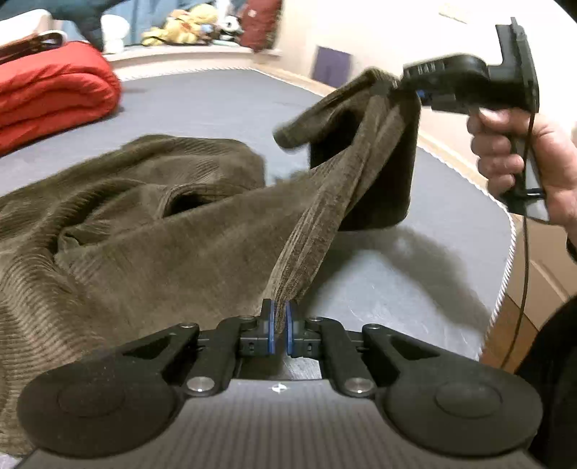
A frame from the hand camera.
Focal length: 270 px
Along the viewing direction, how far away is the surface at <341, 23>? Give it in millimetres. 1180 mm from the camera.
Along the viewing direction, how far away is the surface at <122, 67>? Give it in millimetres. Somewhere near 893 mm.
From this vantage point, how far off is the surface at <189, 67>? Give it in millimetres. Its depth is about 1119 mm.
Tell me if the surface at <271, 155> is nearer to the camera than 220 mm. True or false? False
